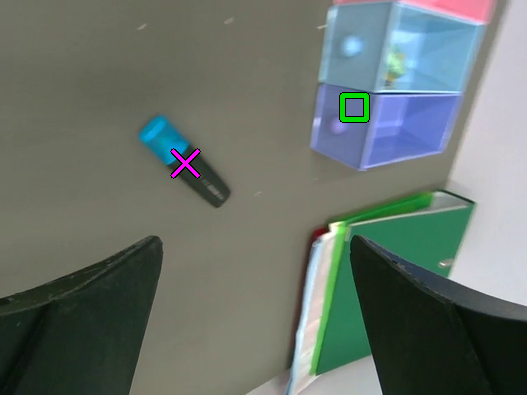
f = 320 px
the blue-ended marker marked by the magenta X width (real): 2.5 cm
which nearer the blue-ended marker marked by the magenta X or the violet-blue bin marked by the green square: the blue-ended marker
